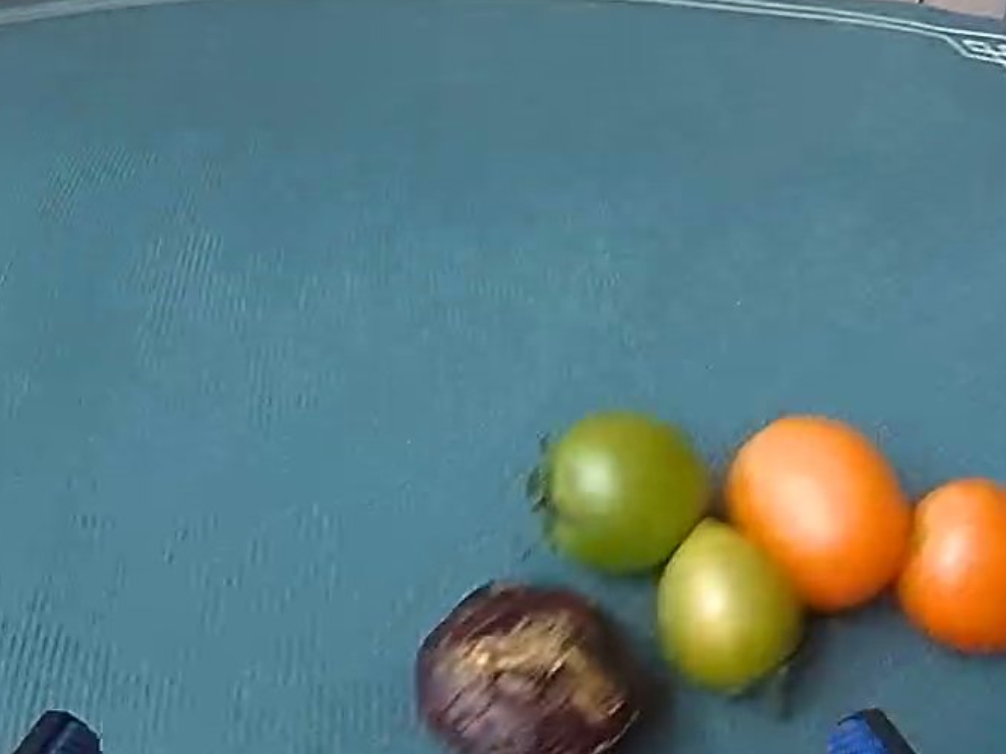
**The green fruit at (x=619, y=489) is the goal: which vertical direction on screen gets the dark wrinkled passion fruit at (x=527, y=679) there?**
up

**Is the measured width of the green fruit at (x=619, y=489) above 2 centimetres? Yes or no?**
Yes

